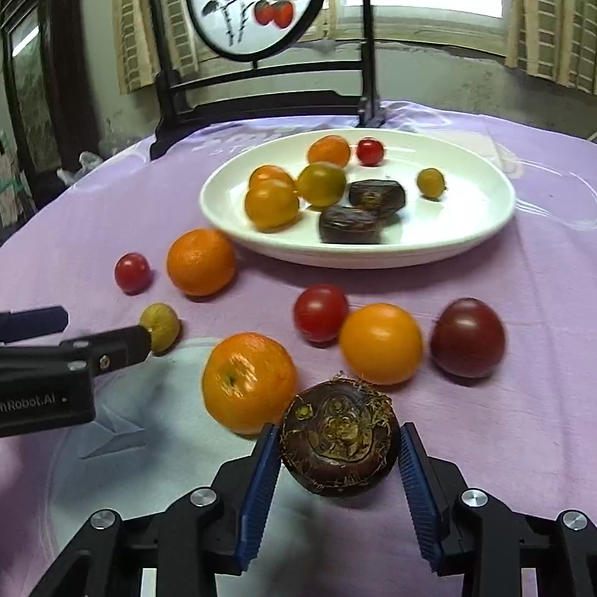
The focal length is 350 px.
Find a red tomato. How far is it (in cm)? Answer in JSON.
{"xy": [321, 309], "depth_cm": 17.2}
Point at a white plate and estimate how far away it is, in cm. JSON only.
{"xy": [474, 208], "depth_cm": 25.7}
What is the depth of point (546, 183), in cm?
29.5
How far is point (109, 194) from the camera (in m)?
0.355
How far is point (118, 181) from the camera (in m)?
0.382
